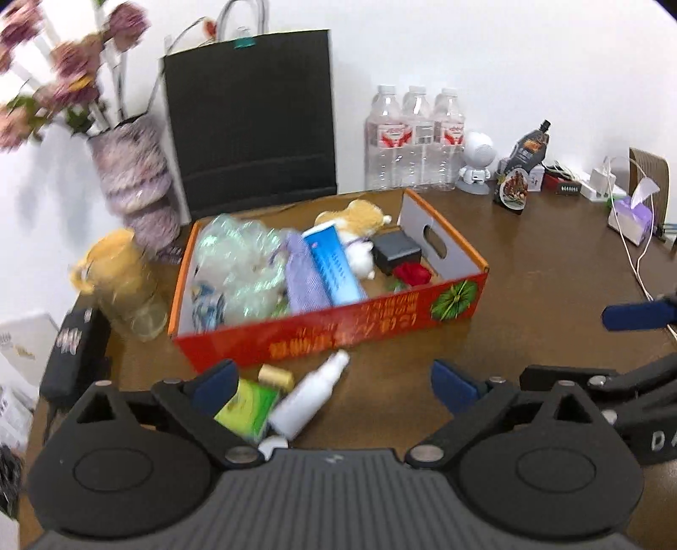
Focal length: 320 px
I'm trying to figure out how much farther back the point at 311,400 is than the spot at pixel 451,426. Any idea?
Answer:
7.4 inches
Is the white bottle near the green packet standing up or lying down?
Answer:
Lying down
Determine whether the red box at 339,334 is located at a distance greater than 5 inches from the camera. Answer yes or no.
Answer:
Yes
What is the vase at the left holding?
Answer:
Pink and purplish flowers
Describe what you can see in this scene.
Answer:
A brown table against a white wall holds a cardboard box filled with assorted items, along with bottles, a black bag, a vase of flowers and various small things. Black robot gripper parts with blue tips reach in from the bottom and right edges.
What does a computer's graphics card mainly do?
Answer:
It processes and produces the images shown on the screen.
